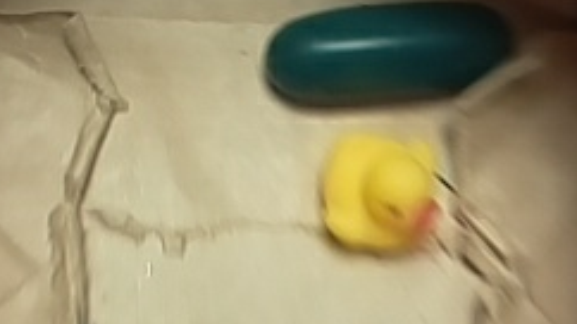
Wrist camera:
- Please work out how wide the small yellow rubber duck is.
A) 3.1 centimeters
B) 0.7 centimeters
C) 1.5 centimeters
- A
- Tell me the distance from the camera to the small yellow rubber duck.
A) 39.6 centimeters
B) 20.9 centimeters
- B
